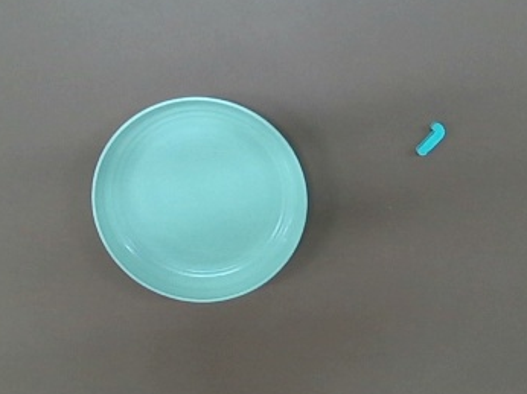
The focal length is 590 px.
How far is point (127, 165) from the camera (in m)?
0.55
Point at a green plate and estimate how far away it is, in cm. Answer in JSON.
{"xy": [200, 186], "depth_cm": 55.7}
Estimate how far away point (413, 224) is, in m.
0.57
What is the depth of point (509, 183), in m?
0.56
